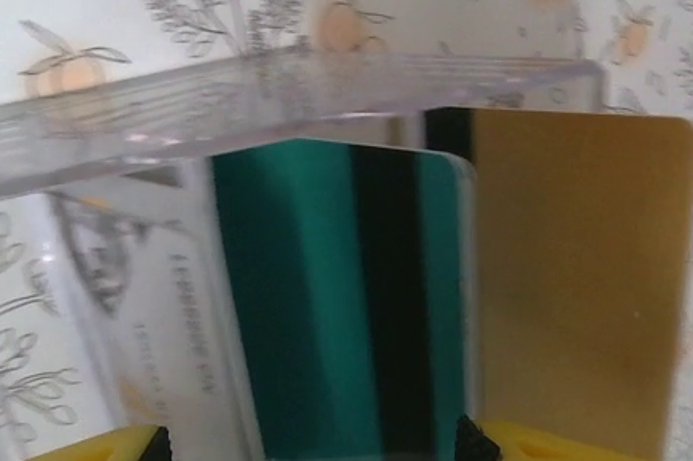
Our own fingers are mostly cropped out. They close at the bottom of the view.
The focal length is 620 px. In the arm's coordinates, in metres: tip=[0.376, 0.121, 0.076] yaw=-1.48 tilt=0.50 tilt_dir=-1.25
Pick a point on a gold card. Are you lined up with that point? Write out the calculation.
Gold card: pixel (584, 280)
Spot straight below the gripper: (185, 293)
Gap right in the image ≈ 0.052 m
Gap up in the image ≈ 0.017 m
Image right, in the arm's axes = (cos(yaw), sin(yaw)) = (cos(-1.48), sin(-1.48)) = (0.091, -0.996)
Image up, in the arm's axes = (-sin(yaw), cos(yaw)) = (0.996, 0.091)
Move = gap right × image right + gap up × image up = 0.052 × (0.091, -0.996) + 0.017 × (0.996, 0.091) = (0.022, -0.050) m
Target = tip + move = (0.376, 0.121) + (0.022, -0.050) = (0.398, 0.071) m
Length of the move = √(0.022² + (-0.050)²) = 0.055 m
Lined up (within 0.02 m)? 0.055 ≥ 0.02, so no
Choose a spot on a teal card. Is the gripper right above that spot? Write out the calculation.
Teal card: pixel (336, 312)
Spot straight below the gripper: (185, 293)
Gap right in the image ≈ 0.011 m
Gap up in the image ≈ 0.014 m (as if seen from straight overhead; perspective puts the point's pixel below the landing spot)
Image right, in the arm's axes = (cos(yaw), sin(yaw)) = (cos(-1.48), sin(-1.48)) = (0.091, -0.996)
Image up, in the arm's axes = (-sin(yaw), cos(yaw)) = (0.996, 0.091)
Move = gap right × image right + gap up × image up = 0.011 × (0.091, -0.996) + 0.014 × (0.996, 0.091) = (0.015, -0.010) m
Target = tip + move = (0.376, 0.121) + (0.015, -0.010) = (0.391, 0.111) m
Length of the move = √(0.015² + (-0.010)²) = 0.018 m
Lined up (within 0.02 m)? 0.018 < 0.02, so yes
